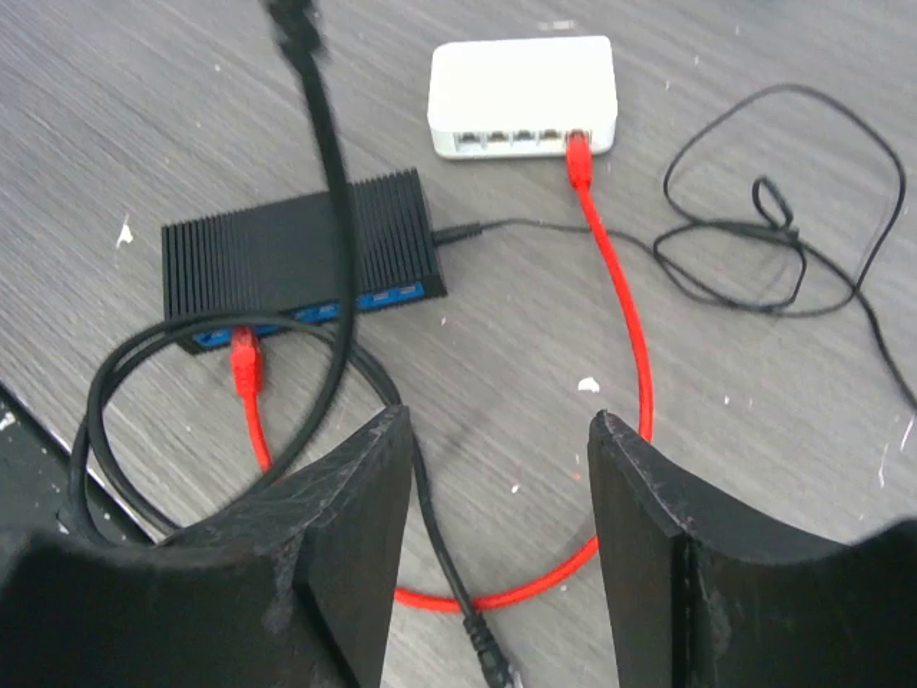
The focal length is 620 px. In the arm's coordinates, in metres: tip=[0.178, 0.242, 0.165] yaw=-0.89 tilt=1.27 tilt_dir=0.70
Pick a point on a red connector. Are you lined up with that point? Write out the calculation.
Red connector: at (247, 347)
Where the gripper would land if it went straight down: (525, 516)
Offset right in the picture ≈ -0.136 m
Offset up in the picture ≈ 0.081 m
Picture right, in the arm's axes = (cos(yaw), sin(yaw)) = (cos(-0.89), sin(-0.89)) = (0.629, -0.777)
Picture up, in the arm's axes = (-sin(yaw), cos(yaw)) = (0.777, 0.629)
Move = offset right · picture right + offset up · picture up = -0.136 · (0.629, -0.777) + 0.081 · (0.777, 0.629) = (-0.023, 0.157) m
Goal = tip + move = (0.178, 0.242) + (-0.023, 0.157) = (0.155, 0.399) m
Length of the move = √((-0.023)² + 0.157²) = 0.159 m
Lined up (within 0.02 m)? 0.159 ≥ 0.02, so no
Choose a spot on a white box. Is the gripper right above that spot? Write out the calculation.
White box: at (520, 92)
Where the gripper would land if it went straight down: (525, 516)
Offset right in the picture ≈ 0.003 m
Offset up in the picture ≈ 0.223 m
Picture right, in the arm's axes = (cos(yaw), sin(yaw)) = (cos(-0.89), sin(-0.89)) = (0.629, -0.777)
Picture up, in the arm's axes = (-sin(yaw), cos(yaw)) = (0.777, 0.629)
Move = offset right · picture right + offset up · picture up = 0.003 · (0.629, -0.777) + 0.223 · (0.777, 0.629) = (0.175, 0.138) m
Goal = tip + move = (0.178, 0.242) + (0.175, 0.138) = (0.353, 0.380) m
Length of the move = √(0.175² + 0.138²) = 0.223 m
Lined up (within 0.02 m)? 0.223 ≥ 0.02, so no
